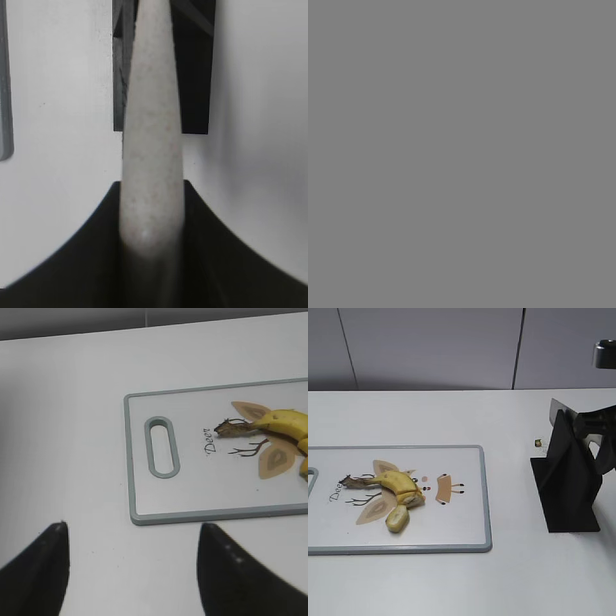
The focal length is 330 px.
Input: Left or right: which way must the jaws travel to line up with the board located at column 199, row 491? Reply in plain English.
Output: In the photo, the board located at column 199, row 491 is found to the right of the gripper.
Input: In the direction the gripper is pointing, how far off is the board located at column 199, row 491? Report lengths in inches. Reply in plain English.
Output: Counting only the direction the gripper points, the board located at column 199, row 491 is ahead of the jaw tips by 10.2 inches.
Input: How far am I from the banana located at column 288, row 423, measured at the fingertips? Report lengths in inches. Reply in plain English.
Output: The banana located at column 288, row 423 lies roughly 14.7 inches from the fingertips.
